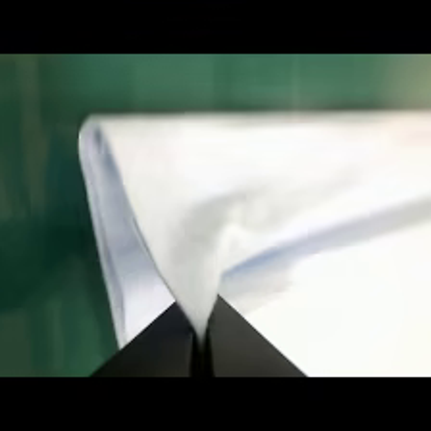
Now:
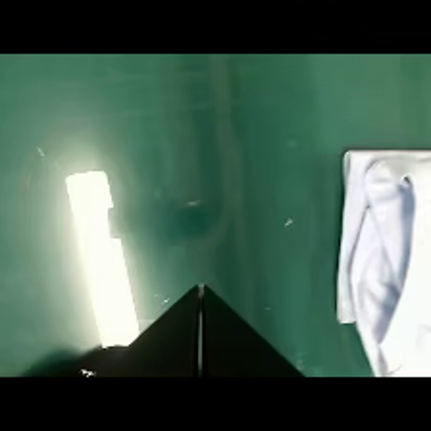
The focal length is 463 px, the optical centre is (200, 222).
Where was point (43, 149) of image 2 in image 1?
out of view
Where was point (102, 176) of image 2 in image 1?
out of view
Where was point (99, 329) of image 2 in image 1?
out of view
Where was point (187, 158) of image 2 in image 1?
out of view
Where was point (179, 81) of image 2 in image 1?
out of view
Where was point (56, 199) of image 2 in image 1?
out of view
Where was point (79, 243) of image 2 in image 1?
out of view
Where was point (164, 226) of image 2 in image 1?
out of view
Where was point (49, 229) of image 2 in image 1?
out of view
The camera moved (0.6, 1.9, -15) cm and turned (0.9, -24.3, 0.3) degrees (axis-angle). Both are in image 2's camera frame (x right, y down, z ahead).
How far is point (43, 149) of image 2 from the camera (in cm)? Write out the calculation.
Match in image 1: out of view, so can't triangulate
Depth by eye: about 33.9 cm
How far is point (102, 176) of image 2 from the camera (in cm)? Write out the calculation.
Match in image 1: out of view, so can't triangulate
Depth by eye: about 34.6 cm
